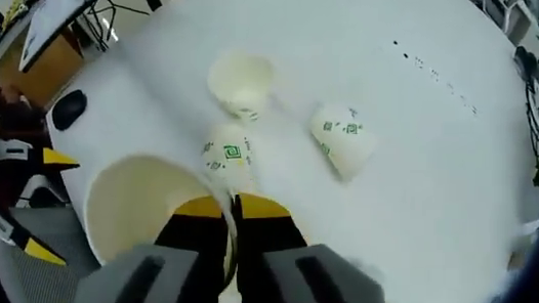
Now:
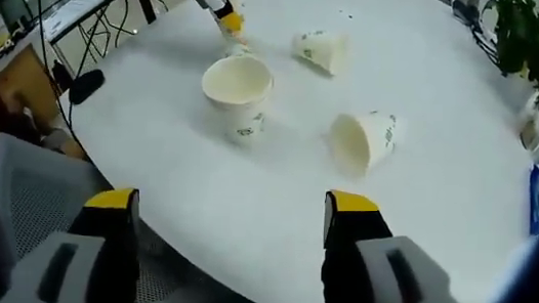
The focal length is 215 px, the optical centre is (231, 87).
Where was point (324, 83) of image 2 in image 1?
[332, 190]
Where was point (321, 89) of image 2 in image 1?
[324, 200]
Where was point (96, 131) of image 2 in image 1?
[76, 177]
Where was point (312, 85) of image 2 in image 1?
[315, 191]
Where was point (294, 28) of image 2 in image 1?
[326, 67]
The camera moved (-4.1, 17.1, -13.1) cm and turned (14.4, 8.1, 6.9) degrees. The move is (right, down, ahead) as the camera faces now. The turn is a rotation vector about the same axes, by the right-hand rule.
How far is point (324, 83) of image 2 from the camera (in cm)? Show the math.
Same point in image 1: (332, 190)
Lens distortion: too large to triangulate
Depth: about 32.9 cm
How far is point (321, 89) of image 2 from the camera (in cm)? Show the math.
Same point in image 1: (324, 200)
Lens distortion: too large to triangulate
Depth: about 32.1 cm
